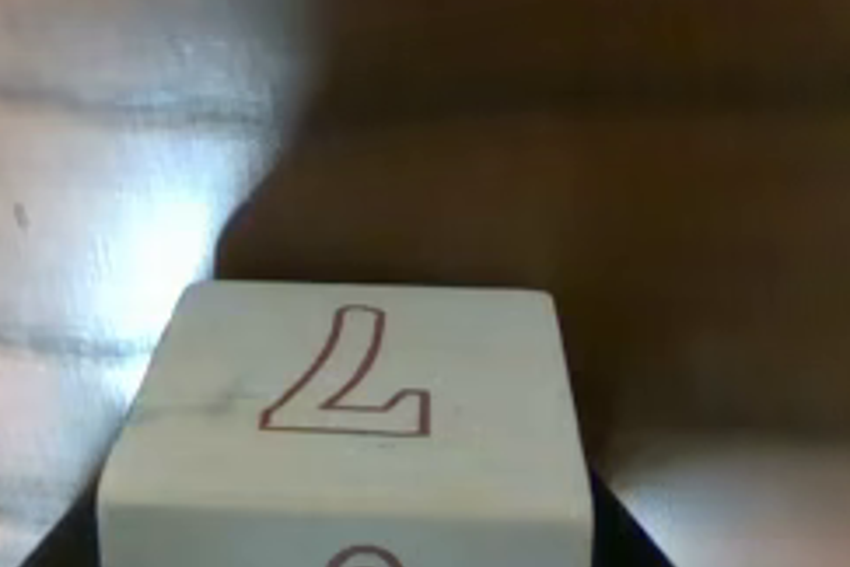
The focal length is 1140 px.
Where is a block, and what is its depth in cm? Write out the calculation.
Position in the image: (344, 488)
Opposite edges: (99, 537), (589, 537)
Size in the image = 589 - 99 = 490 px
True size ≈ 3.1 cm
Distance = focal length · true size / size in the image = 1140 · 3.1 / 490 = 7.2 cm
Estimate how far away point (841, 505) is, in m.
0.095
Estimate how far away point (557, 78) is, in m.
0.087
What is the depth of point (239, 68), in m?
0.092
